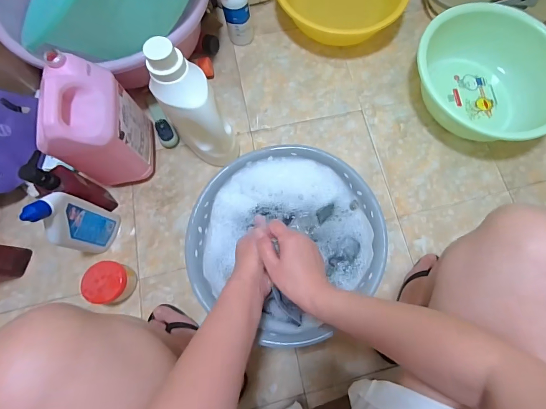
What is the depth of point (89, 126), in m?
0.538
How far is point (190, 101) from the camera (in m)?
0.558
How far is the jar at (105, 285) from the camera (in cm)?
58.7
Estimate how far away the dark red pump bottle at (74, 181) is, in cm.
57.3
